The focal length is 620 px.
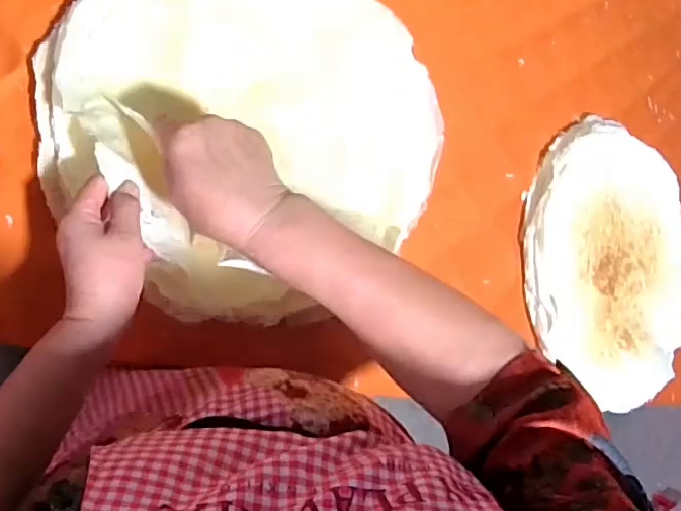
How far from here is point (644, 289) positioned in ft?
2.893

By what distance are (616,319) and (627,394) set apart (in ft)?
0.356

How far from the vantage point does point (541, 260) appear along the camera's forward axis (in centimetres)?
75.5

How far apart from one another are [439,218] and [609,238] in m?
0.299

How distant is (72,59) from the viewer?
18.36 inches

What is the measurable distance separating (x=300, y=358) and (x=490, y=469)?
31.9cm

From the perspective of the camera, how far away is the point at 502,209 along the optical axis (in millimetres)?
753

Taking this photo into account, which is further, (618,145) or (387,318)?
(618,145)

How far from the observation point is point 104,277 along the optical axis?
0.403 m

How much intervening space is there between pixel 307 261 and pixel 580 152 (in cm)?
55.4

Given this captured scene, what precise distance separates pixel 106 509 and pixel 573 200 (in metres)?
0.699

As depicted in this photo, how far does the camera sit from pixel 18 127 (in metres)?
0.483

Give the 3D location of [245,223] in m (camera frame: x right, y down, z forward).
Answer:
(-0.062, -0.021, 0.406)

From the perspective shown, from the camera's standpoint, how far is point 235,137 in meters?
0.435

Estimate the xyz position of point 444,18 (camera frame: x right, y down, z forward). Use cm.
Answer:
(14.2, -29.0, 73.5)

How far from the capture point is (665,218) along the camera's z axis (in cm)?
90.9

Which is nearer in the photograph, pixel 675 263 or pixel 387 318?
pixel 387 318

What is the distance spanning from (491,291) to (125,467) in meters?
0.529

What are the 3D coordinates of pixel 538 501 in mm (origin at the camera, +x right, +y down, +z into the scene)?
(112, 126, 303)

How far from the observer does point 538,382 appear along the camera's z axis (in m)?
0.380
